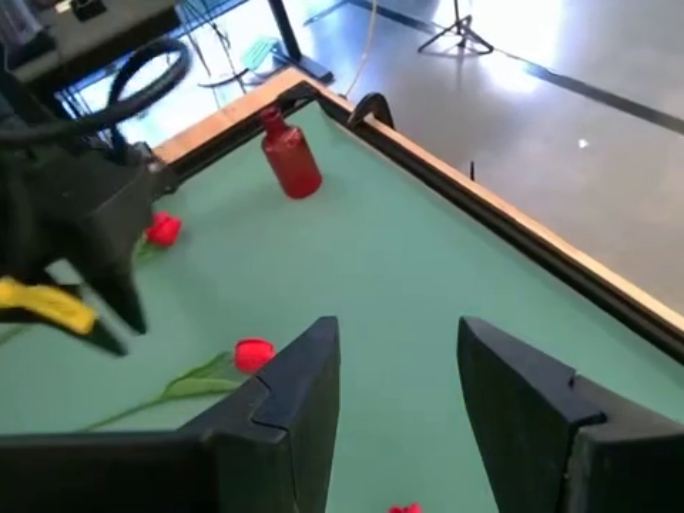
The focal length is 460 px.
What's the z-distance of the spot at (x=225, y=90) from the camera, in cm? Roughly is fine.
281

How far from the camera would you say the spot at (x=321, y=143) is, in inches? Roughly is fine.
29

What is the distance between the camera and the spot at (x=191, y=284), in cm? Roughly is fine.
62

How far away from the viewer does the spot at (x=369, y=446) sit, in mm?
424

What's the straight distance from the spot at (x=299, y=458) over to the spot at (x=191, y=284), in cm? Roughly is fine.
59

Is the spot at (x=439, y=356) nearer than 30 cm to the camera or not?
no

